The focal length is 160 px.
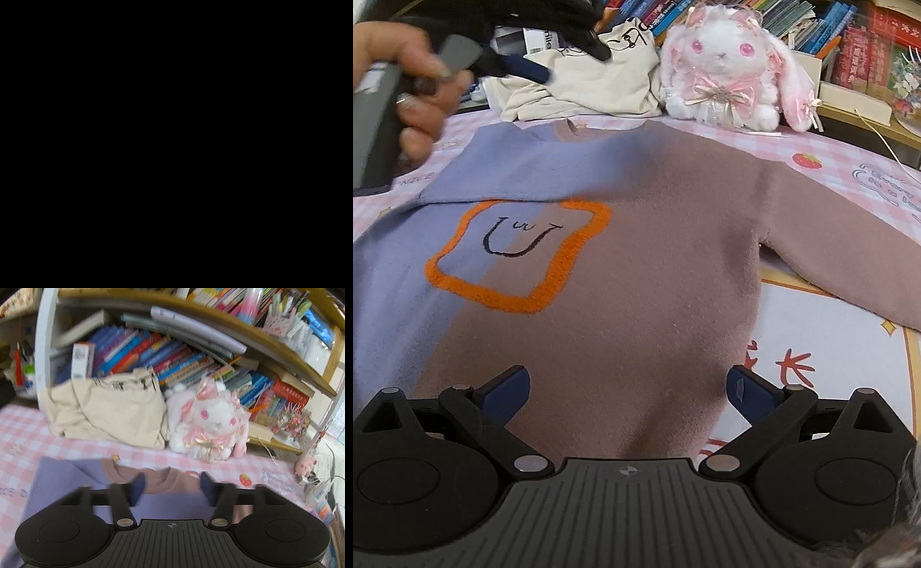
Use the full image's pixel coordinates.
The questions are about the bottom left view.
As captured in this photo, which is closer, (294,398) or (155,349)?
(155,349)

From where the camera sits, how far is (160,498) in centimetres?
25.4

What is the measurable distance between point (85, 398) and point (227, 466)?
0.377 meters

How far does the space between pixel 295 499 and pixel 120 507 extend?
1.617 ft

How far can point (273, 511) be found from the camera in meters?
0.059

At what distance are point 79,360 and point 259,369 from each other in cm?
55.3

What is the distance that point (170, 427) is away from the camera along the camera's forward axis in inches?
14.04

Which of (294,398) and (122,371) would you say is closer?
(122,371)

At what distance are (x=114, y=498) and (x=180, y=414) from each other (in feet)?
0.906

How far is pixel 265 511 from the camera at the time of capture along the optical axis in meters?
0.061

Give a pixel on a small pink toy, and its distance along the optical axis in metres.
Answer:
(305, 464), 0.417 metres

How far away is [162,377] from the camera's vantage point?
0.404 meters

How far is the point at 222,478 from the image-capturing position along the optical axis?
1.134 ft

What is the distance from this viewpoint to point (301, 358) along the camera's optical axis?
284 millimetres

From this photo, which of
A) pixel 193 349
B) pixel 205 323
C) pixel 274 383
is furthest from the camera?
pixel 274 383

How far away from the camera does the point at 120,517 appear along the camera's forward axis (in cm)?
6.2

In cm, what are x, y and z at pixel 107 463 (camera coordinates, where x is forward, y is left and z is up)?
(27.4, 11.9, -4.9)

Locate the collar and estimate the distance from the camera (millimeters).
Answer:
[155, 479], 286 millimeters

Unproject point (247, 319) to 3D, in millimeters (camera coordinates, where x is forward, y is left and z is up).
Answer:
(278, -178, 281)

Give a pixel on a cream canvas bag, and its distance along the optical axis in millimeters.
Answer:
(112, 408), 344 millimeters
